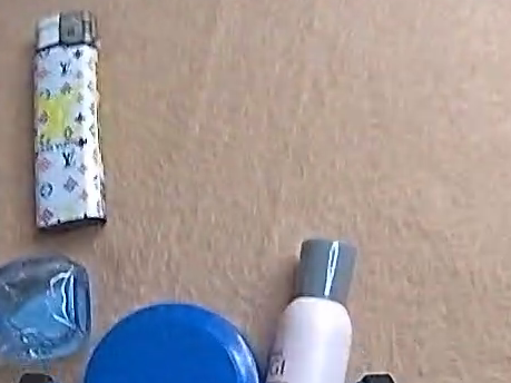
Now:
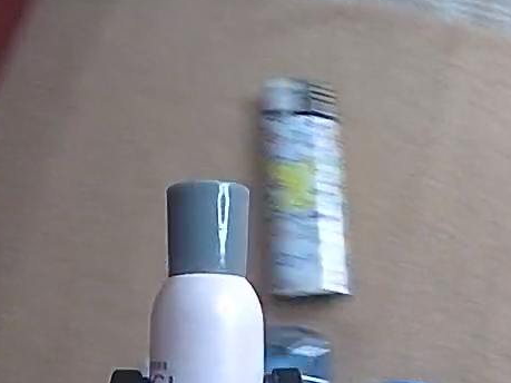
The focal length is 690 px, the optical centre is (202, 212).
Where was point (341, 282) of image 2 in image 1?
[97, 205]
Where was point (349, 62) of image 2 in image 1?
out of view
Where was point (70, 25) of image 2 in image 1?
out of view
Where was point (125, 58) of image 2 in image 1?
out of view
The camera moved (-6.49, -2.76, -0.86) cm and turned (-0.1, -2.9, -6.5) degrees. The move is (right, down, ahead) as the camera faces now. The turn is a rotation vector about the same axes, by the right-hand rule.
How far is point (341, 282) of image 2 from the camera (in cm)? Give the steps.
Same point in image 1: (97, 205)
Lens distortion: small
Without the rotation = (97, 205) rotated by (0.1, 2.9, 6.5) degrees = (134, 194)
Disparity in x = 134 − 341 = -207 px
Pixels from centre = 134 − 202 = -68 px
Depth = (focal length × move right − pixels from centre × move ahead) ÷ disparity = (690 × (-6.49) − (-68) × (-0.86)) ÷ (-207) = (-4478.1 − 58.48) ÷ (-207) = -4536.58 ÷ (-207) = 21.9 cm
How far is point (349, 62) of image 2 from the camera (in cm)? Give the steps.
Same point in image 1: out of view, so can't triangulate
Depth ≈ 25.9 cm
